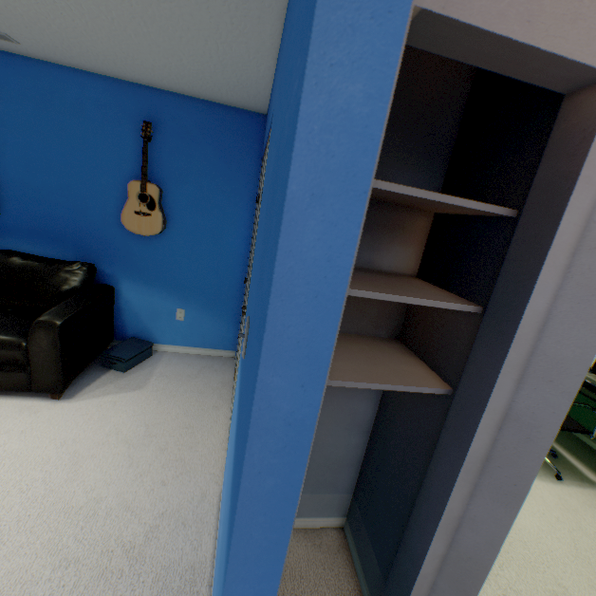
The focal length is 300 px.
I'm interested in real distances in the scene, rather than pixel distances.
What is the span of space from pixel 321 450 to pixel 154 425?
1393mm

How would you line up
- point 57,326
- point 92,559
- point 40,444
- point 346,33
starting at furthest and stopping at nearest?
point 57,326 > point 40,444 > point 92,559 > point 346,33

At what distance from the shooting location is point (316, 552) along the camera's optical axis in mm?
1614

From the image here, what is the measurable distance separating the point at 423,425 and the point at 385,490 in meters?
0.44

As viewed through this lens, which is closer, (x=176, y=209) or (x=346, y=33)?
(x=346, y=33)

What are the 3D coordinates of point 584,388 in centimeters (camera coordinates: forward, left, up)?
(247, -233, -74)

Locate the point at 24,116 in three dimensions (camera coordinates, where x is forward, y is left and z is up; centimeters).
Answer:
(256, 230, 152)

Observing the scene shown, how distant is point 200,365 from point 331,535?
2.01 meters

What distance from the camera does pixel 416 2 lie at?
0.56 metres

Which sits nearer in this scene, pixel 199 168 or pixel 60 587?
pixel 60 587

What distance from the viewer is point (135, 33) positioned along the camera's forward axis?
1.74 meters

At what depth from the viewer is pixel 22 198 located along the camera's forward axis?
2.73 metres

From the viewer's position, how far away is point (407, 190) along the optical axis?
2.73ft

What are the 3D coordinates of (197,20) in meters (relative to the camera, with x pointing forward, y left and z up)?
(1.49, 0.49, 1.35)

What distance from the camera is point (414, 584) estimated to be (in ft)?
3.50

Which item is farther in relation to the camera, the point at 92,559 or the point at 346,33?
the point at 92,559

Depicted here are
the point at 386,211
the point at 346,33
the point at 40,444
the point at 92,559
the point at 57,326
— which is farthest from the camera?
the point at 57,326

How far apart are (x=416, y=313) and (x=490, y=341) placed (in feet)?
1.49

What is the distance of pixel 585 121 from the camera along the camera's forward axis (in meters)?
0.71

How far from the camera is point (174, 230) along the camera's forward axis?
9.81 ft

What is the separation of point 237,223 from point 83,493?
2.37 metres

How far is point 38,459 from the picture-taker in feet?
6.05

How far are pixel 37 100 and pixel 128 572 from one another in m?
3.42
